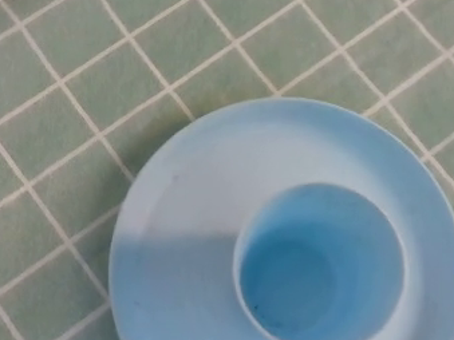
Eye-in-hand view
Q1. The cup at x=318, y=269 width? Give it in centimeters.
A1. It's about 9.3 centimeters across.

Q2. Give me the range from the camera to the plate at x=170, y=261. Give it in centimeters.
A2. Roughly 47.5 centimeters from the viewpoint.

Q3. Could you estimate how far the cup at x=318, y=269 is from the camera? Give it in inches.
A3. The depth is 18.5 inches.

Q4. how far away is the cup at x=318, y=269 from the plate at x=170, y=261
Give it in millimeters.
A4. Roughly 85 millimeters in a straight line.

